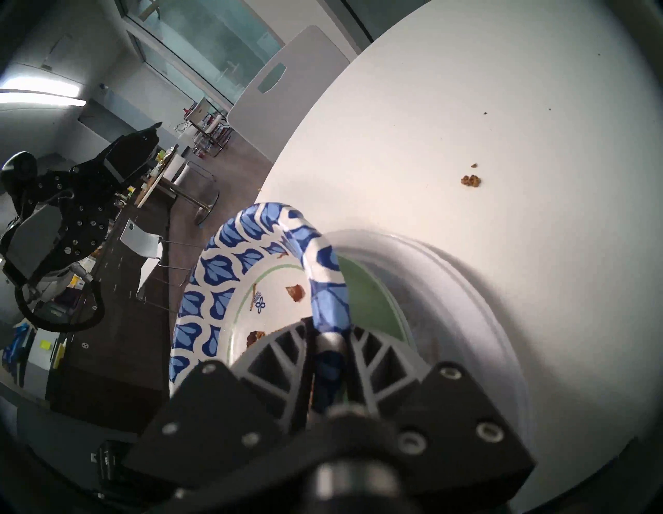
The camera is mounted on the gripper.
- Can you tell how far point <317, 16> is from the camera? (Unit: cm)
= 83.3
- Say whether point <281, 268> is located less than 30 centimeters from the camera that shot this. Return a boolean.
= True
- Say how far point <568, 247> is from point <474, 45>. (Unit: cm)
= 25.5
